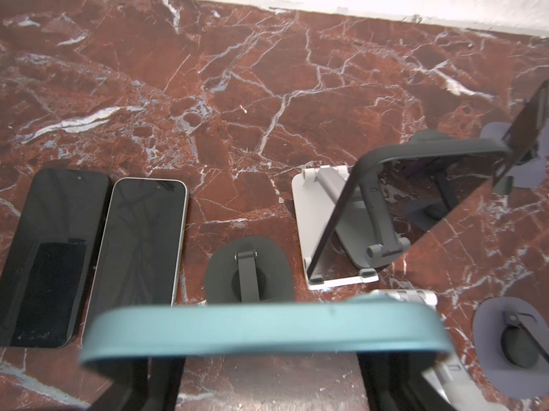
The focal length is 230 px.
Input: How far back from the lens is the spot at pixel (464, 340)?
Output: It's 223 mm away.
Input: Judging from the image, how far is the spot at pixel (230, 60) from the spot at pixel (479, 374)?
Output: Straight line: 407 mm.
Input: what is distance between the spot at pixel (230, 153) and the spot at pixel (23, 248)
Output: Looks like 203 mm.
Input: If I'm looking through this camera, how far away is the spot at pixel (258, 69)?
Output: It's about 286 mm away.
Input: how much further is the spot at pixel (230, 60) than the spot at pixel (479, 374) from the cam
Output: The spot at pixel (230, 60) is 69 mm farther back.
Input: I'd like the distance from the camera to the spot at pixel (230, 153).
Output: Roughly 253 mm from the viewpoint.
Input: What's the depth to the spot at pixel (23, 248)?
Output: Depth: 204 mm.
